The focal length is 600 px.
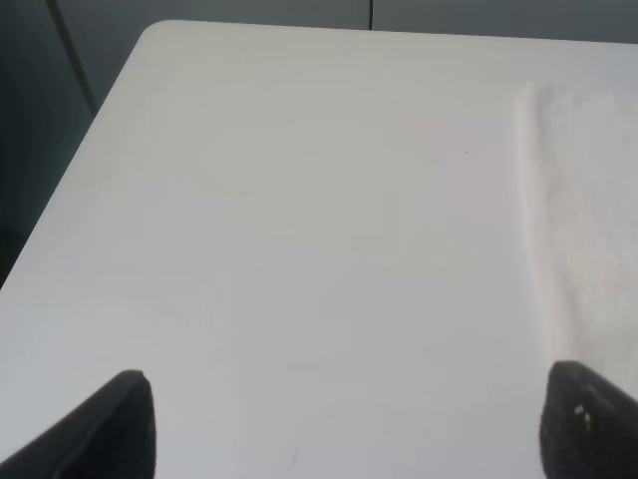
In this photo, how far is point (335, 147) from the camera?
0.54 meters

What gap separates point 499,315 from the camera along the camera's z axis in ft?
1.39

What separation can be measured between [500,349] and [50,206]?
1.185 ft

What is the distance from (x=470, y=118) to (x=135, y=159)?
30.2 cm

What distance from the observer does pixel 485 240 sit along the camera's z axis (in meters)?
0.47

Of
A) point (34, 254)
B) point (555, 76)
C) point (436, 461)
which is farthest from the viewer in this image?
point (555, 76)

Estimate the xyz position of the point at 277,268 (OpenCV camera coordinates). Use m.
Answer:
(-0.030, 0.024, 0.449)

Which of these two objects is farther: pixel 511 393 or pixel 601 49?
pixel 601 49

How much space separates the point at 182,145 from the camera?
1.764 ft

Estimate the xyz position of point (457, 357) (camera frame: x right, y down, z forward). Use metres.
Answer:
(0.092, 0.080, 0.403)

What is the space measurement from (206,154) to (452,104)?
0.23m

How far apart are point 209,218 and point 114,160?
4.37 inches

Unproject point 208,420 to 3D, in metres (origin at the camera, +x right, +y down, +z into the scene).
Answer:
(-0.067, 0.113, 0.373)

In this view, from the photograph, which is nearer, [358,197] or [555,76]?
[358,197]

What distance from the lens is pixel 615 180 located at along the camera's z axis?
0.51 m

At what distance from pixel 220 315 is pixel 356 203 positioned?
147 mm

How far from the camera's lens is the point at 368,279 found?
44.3cm

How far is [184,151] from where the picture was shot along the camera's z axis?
0.53 metres

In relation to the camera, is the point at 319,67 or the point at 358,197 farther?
the point at 319,67

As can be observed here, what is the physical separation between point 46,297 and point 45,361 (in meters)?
0.05

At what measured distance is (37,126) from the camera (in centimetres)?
92.2

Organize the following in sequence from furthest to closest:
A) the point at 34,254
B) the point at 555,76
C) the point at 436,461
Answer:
the point at 555,76 > the point at 34,254 > the point at 436,461

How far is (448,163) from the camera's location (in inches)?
20.58
